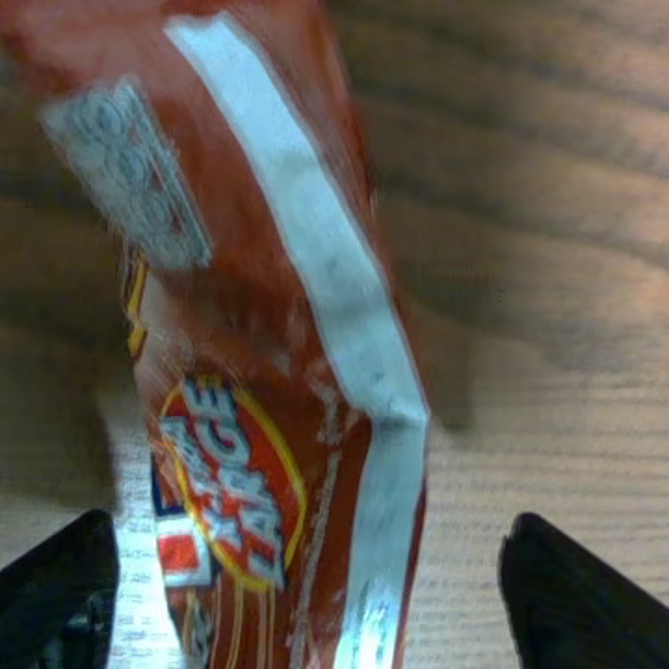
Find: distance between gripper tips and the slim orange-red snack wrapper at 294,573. Roughly 0.4 in.
